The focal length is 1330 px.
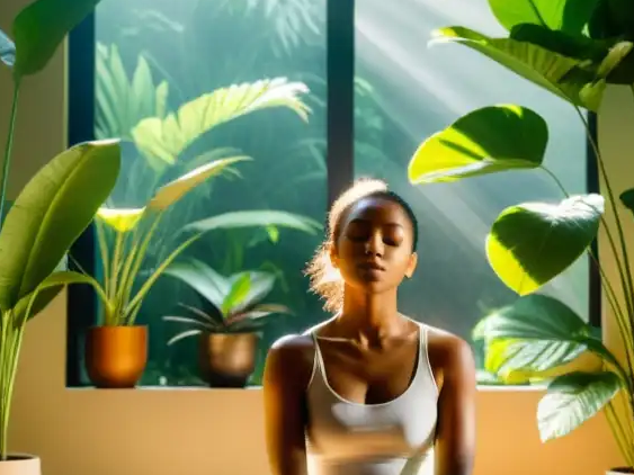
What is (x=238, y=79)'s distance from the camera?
4202 millimetres

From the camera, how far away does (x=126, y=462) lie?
394 cm

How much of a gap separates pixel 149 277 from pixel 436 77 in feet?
3.58

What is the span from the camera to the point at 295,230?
4171mm

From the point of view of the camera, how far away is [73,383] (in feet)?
13.5

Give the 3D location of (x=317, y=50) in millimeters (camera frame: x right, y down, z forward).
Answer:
(1, -589, 4196)

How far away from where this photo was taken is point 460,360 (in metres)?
2.92

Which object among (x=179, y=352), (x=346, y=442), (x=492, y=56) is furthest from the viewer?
(x=179, y=352)

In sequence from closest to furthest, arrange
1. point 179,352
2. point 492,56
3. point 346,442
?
point 346,442, point 492,56, point 179,352

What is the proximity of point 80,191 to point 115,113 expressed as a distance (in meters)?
0.77

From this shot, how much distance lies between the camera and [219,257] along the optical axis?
417cm

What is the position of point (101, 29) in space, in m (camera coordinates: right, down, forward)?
(-0.67, -0.65, 4.22)

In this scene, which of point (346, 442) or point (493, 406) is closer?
point (346, 442)

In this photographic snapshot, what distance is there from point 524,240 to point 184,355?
4.43 ft

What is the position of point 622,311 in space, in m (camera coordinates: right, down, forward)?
(0.91, 0.22, 3.91)

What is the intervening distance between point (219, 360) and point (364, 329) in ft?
3.58

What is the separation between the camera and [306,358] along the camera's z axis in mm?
2918

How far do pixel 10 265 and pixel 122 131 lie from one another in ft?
2.72

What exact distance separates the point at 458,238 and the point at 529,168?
679 millimetres

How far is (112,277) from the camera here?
3919 millimetres

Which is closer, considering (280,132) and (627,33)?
(627,33)

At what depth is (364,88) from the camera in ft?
13.7
